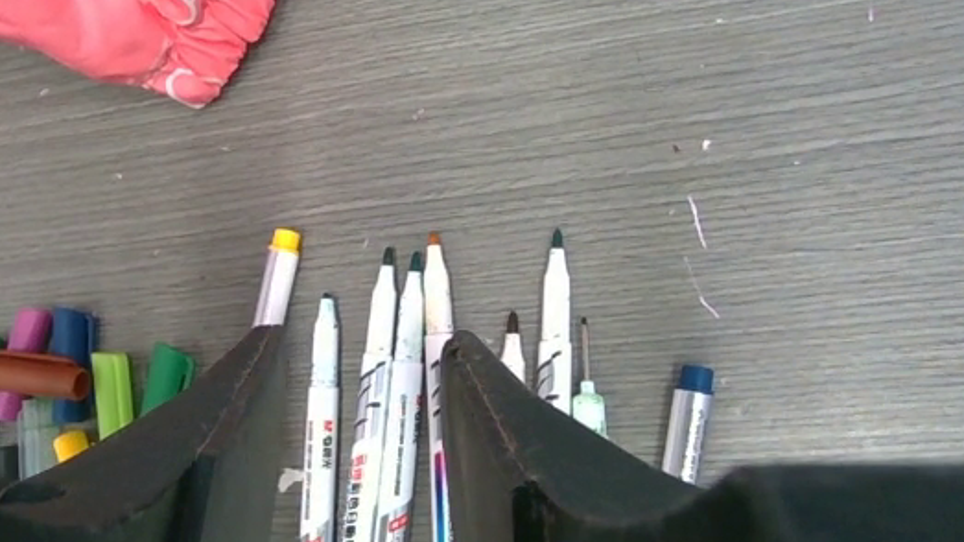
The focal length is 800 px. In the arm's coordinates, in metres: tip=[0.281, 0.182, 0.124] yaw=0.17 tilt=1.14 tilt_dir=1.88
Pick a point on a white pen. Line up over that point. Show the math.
White pen: at (316, 526)
Where the gripper would land: (464, 389)
Error right in the image ≈ -0.048 m
Error up in the image ≈ -0.042 m
Image right, in the arm's axes = (cos(yaw), sin(yaw)) = (cos(0.17), sin(0.17)) = (0.986, 0.169)
Image up, in the arm's axes = (-sin(yaw), cos(yaw)) = (-0.169, 0.986)
Move = error right · image right + error up · image up = -0.048 · (0.986, 0.169) + (-0.042) · (-0.169, 0.986) = (-0.040, -0.050) m
Target = tip + move = (0.281, 0.182) + (-0.040, -0.050) = (0.241, 0.132) m
Length of the move = √((-0.040)² + (-0.050)²) = 0.064 m
Lined up before moving (within 0.02 m)? 0.064 ≥ 0.02, so no
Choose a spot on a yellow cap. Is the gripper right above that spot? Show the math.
Yellow cap: at (288, 240)
Where the gripper would land: (464, 389)
Error right in the image ≈ -0.056 m
Error up in the image ≈ 0.050 m
Image right, in the arm's axes = (cos(yaw), sin(yaw)) = (cos(0.17), sin(0.17)) = (0.986, 0.169)
Image up, in the arm's axes = (-sin(yaw), cos(yaw)) = (-0.169, 0.986)
Move = error right · image right + error up · image up = -0.056 · (0.986, 0.169) + 0.050 · (-0.169, 0.986) = (-0.064, 0.040) m
Target = tip + move = (0.281, 0.182) + (-0.064, 0.040) = (0.217, 0.222) m
Length of the move = √((-0.064)² + 0.040²) = 0.075 m
Lined up (within 0.02 m)? 0.075 ≥ 0.02, so no
